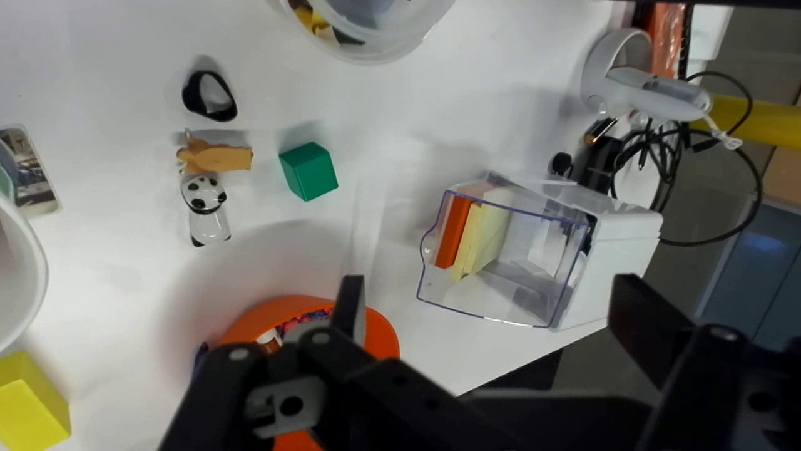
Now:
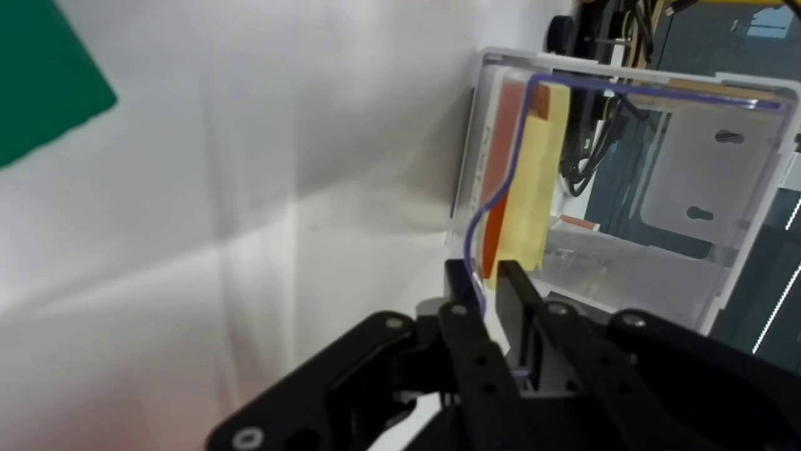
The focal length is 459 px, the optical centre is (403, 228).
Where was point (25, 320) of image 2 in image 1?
[298, 229]
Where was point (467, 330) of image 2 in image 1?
on the gripper
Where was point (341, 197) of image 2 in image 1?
[402, 219]
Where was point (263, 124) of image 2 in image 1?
[375, 187]
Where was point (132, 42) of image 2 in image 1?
[343, 161]
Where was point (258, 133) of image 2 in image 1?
[373, 189]
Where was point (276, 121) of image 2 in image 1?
[380, 186]
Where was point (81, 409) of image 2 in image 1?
[300, 262]
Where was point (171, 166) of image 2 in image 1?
[344, 195]
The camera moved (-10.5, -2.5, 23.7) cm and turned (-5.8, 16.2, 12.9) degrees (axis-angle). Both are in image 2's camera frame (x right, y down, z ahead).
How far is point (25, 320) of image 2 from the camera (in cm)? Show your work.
In image 1: (298, 229)
Lens distortion: small
Without the rotation = (298, 229) rotated by (5.8, -16.2, -12.9) degrees = (146, 222)
Disparity in x = 146 − 25 = 121 px
Pixels from centre = 146 − 403 = -257 px
Depth = (focal length × move right − pixels from centre × move ahead) ÷ disparity = (459 × (-10.5) − (-257) × 23.7) ÷ 121 = (-4819.5 − (-6090.9)) ÷ 121 = 1271.4 ÷ 121 = 10.5 cm
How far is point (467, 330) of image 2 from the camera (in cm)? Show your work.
In image 1: it moves with the camera, so can't triangulate
Depth by eye ≈ 11.7 cm
